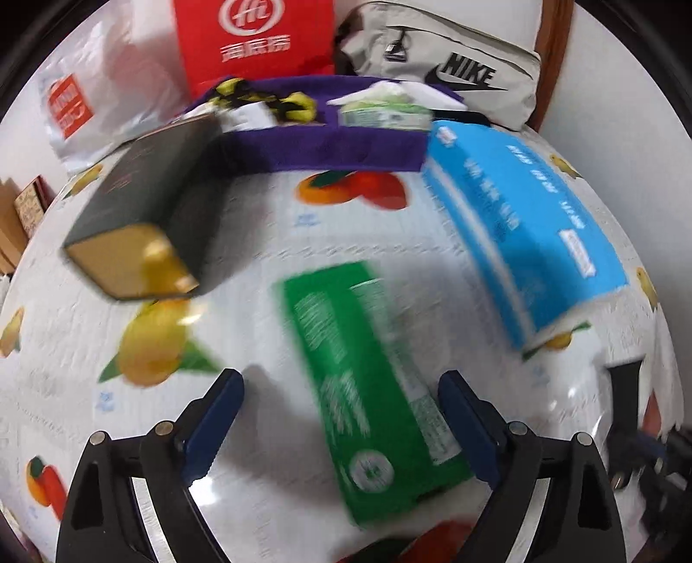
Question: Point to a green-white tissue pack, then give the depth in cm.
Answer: (382,115), 16.7 cm

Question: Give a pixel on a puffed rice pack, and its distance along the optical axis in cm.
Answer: I can't find the puffed rice pack in this picture.

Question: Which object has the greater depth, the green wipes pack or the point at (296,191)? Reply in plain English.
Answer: Of the green wipes pack and the point at (296,191), the one farther from the camera is the point at (296,191).

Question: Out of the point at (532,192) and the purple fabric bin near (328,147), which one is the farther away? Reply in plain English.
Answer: Between the point at (532,192) and the purple fabric bin near (328,147), the object deeper in the scene is the purple fabric bin near (328,147).

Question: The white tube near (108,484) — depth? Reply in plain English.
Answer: I'd need a view that shows the white tube, and this one doesn't.

